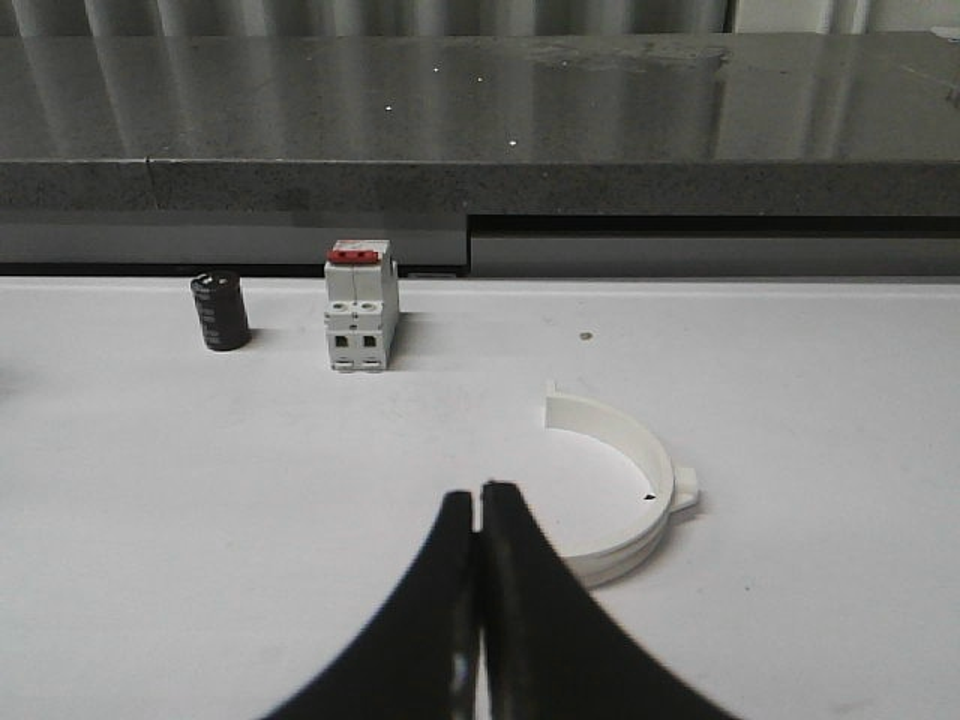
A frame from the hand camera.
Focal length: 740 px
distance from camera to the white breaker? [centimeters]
The depth is 45.0 centimetres.
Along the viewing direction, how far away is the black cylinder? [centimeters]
It's 47.5 centimetres away.
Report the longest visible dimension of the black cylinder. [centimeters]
I'd put the black cylinder at 5.2 centimetres.
